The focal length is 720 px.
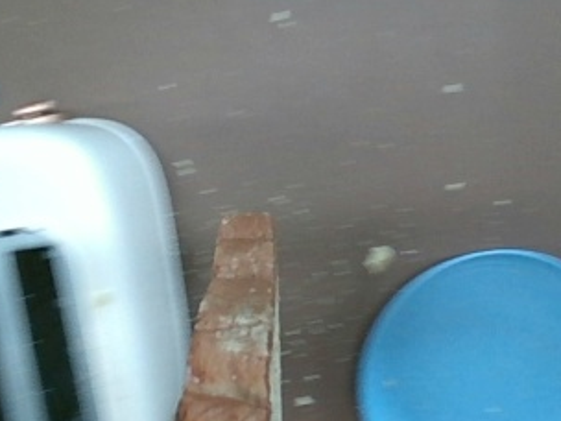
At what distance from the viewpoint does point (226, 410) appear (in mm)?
134

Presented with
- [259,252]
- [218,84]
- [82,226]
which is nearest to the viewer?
[259,252]

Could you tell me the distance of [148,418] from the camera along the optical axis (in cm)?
37.7

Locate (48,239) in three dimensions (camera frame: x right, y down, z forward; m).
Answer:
(-0.116, 0.015, 0.355)

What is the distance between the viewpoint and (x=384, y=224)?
0.52m

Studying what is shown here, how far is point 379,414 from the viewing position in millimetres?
524

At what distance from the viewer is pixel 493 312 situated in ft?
1.72

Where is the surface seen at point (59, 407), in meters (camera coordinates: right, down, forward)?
(-0.118, 0.105, 0.375)

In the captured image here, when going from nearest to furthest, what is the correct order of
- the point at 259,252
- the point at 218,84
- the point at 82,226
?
the point at 259,252 → the point at 82,226 → the point at 218,84

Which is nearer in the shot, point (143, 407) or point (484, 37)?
point (143, 407)

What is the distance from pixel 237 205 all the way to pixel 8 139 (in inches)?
7.77

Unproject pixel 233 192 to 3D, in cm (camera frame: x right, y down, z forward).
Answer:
(-3.4, -1.2, 51.6)

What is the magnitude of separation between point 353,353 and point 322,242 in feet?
0.29

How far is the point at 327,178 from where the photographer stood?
517 mm

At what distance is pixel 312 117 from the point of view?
20.14 inches

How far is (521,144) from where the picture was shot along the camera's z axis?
51.8 centimetres

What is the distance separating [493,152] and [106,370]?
314 millimetres

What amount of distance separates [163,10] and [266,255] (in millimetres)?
356

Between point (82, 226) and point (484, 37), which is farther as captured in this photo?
point (484, 37)

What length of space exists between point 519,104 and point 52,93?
1.082ft

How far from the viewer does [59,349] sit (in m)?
0.38

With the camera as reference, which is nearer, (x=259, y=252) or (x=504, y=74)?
(x=259, y=252)
